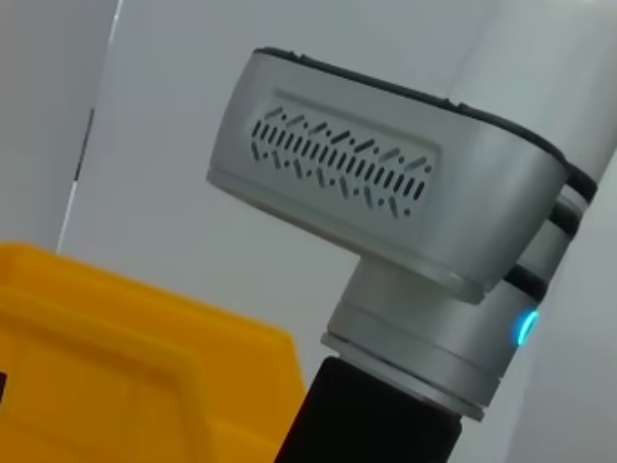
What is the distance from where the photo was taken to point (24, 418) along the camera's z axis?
51.3 cm

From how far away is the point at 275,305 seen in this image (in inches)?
35.91

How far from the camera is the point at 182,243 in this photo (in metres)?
0.928

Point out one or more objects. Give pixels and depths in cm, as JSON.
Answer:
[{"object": "yellow trash can", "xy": [115, 387], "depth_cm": 49.3}]

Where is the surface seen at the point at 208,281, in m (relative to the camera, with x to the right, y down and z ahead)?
(-0.083, 0.042, 0.924)

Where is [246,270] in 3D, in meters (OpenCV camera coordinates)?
(-0.051, 0.032, 0.916)

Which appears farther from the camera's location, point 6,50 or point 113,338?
point 6,50

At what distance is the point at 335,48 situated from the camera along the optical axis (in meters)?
0.892

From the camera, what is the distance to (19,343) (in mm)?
510

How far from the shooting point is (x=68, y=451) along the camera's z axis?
1.658ft

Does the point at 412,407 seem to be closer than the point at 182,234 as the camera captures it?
Yes

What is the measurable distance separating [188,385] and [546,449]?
2364 mm

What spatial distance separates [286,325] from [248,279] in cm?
4.9

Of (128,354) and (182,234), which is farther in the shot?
(182,234)

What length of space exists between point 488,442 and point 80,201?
391 mm

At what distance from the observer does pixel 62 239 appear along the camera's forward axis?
0.951m

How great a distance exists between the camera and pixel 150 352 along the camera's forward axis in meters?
0.481

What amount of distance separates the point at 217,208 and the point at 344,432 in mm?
563
